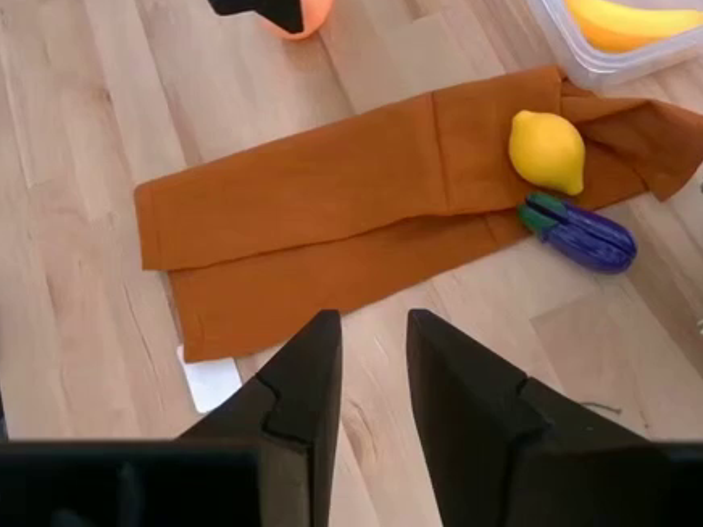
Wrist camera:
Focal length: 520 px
Which side should I shove the yellow lemon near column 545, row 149 from, right or left, so it slides out of the frame across the closer side edge?
left

If this image were displayed mirrored, would the yellow lemon show up on the right or left half?
left

Pulling a blind down over this picture from the top, which disappears first: the eggplant or the yellow lemon?
the yellow lemon

In a 1x2 grid whose cells are indexed by decreasing x, which cell contains the eggplant, column 1 or column 0?
column 0

